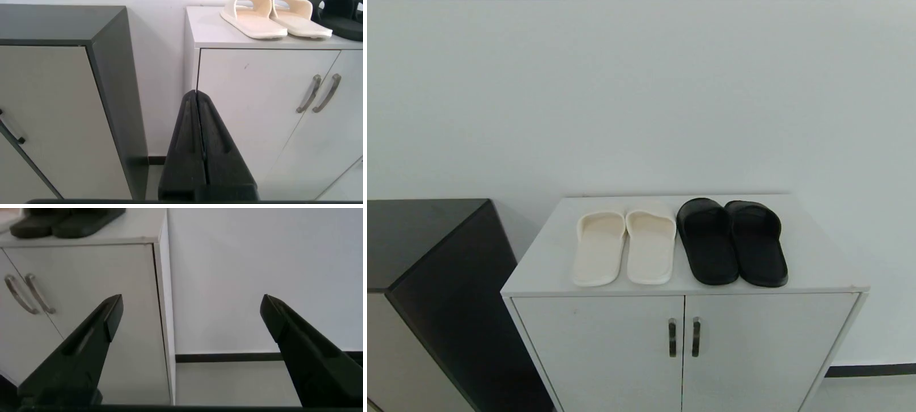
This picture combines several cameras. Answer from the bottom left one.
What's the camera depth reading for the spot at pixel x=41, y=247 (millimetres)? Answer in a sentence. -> The distance between the lens and the spot at pixel x=41, y=247 is 344 millimetres.
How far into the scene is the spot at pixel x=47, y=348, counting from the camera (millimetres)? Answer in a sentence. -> In camera coordinates, the spot at pixel x=47, y=348 has a depth of 518 millimetres.
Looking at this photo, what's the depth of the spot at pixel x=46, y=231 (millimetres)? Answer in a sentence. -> The camera sees the spot at pixel x=46, y=231 at a depth of 352 millimetres.
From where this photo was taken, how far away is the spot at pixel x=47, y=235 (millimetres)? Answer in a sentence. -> From the lens, the spot at pixel x=47, y=235 is about 352 millimetres away.
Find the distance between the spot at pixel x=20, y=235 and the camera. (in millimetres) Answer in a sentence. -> The spot at pixel x=20, y=235 has a depth from the camera of 352 millimetres.
